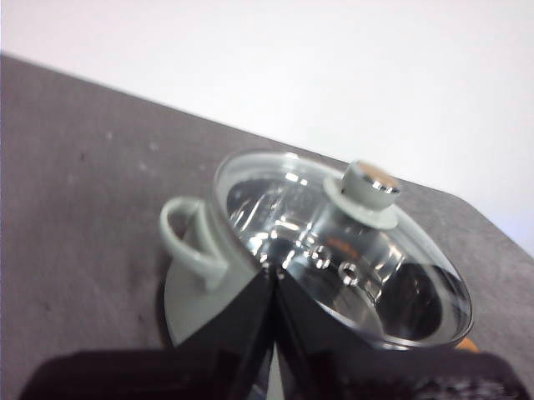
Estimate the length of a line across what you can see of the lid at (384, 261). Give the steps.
Physical size ≈ 23.8 cm
Opposite edges: (238, 154), (470, 325)
Size in pixels = √((470 - 238)² + (325 - 154)²) = 288 px
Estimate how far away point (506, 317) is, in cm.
62.3
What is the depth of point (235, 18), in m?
0.69
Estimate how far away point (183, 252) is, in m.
0.25
